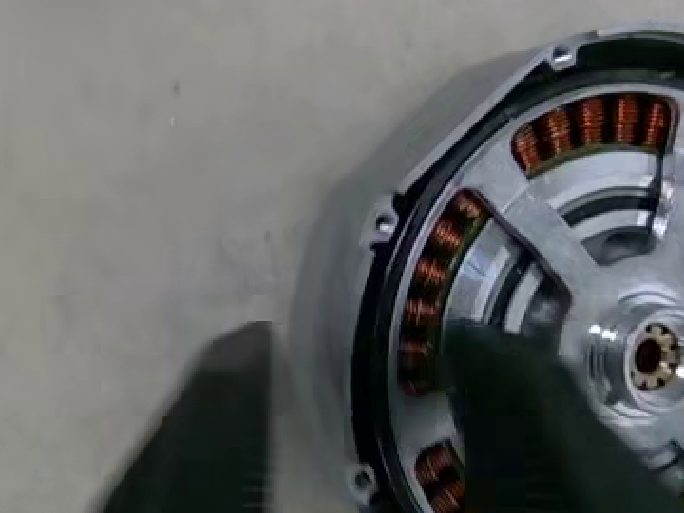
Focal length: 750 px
Please report the distance between the lens and the spoked rotor at (645, 348).
=> 107 millimetres
the surface at (38, 255) further than 60 millimetres from cam
Return a boolean.
=> True
Tell me the distance from the viewpoint to the surface at (384, 208).
=> 97 millimetres
Work out how far the surface at (610, 266) is from the spoked rotor at (645, 348).
=> 13 millimetres
Say whether the surface at (652, 436) is located less than 67 millimetres from the camera that shot this. Return a boolean.
=> False
Distance of the surface at (299, 181) from the lens?
=> 122 millimetres
How far into the scene is the surface at (610, 266), counting from the camera?
=> 104 millimetres
